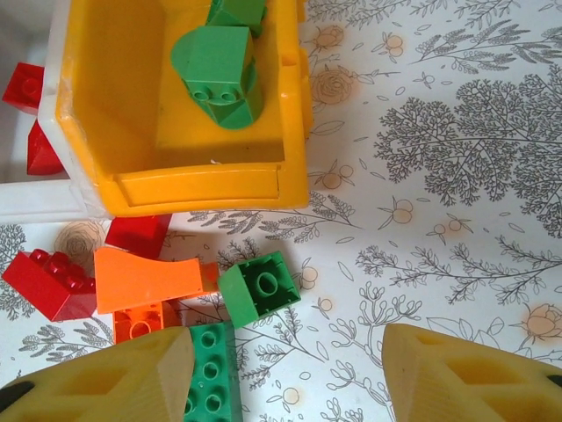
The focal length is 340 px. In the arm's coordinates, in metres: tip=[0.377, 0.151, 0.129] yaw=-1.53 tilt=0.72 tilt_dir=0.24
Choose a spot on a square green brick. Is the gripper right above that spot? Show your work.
Square green brick: pixel (256, 287)
Going straight down, the gripper lands at: (319, 321)
Gap right in the picture ≈ -0.031 m
Gap up in the picture ≈ 0.018 m
Picture right, in the arm's axes = (cos(yaw), sin(yaw)) = (cos(-1.53), sin(-1.53)) = (0.041, -0.999)
Picture up, in the arm's axes = (-sin(yaw), cos(yaw)) = (0.999, 0.041)
Move = gap right × picture right + gap up × picture up = -0.031 × (0.041, -0.999) + 0.018 × (0.999, 0.041) = (0.017, 0.032) m
Target = tip + move = (0.377, 0.151) + (0.017, 0.032) = (0.394, 0.183) m
Distance to move = √(0.017² + 0.032²) = 0.036 m
Lined up (within 0.02 m)? 0.036 ≥ 0.02, so no
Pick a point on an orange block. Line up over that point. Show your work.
Orange block: pixel (132, 281)
Going straight down, the gripper lands at: (319, 321)
Gap right in the picture ≈ -0.101 m
Gap up in the picture ≈ 0.023 m
Picture right, in the arm's axes = (cos(yaw), sin(yaw)) = (cos(-1.53), sin(-1.53)) = (0.041, -0.999)
Picture up, in the arm's axes = (-sin(yaw), cos(yaw)) = (0.999, 0.041)
Move = gap right × picture right + gap up × picture up = -0.101 × (0.041, -0.999) + 0.023 × (0.999, 0.041) = (0.019, 0.102) m
Target = tip + move = (0.377, 0.151) + (0.019, 0.102) = (0.396, 0.253) m
Distance to move = √(0.019² + 0.102²) = 0.104 m
Lined up before moving (within 0.02 m)? 0.104 ≥ 0.02, so no
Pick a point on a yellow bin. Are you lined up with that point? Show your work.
Yellow bin: pixel (153, 153)
Going straight down, the gripper lands at: (319, 321)
Gap right in the picture ≈ -0.109 m
Gap up in the picture ≈ 0.112 m
Picture right, in the arm's axes = (cos(yaw), sin(yaw)) = (cos(-1.53), sin(-1.53)) = (0.041, -0.999)
Picture up, in the arm's axes = (-sin(yaw), cos(yaw)) = (0.999, 0.041)
Move = gap right × picture right + gap up × picture up = -0.109 × (0.041, -0.999) + 0.112 × (0.999, 0.041) = (0.107, 0.113) m
Target = tip + move = (0.377, 0.151) + (0.107, 0.113) = (0.484, 0.264) m
Distance to move = √(0.107² + 0.113²) = 0.156 m
Lined up (within 0.02 m)? 0.156 ≥ 0.02, so no
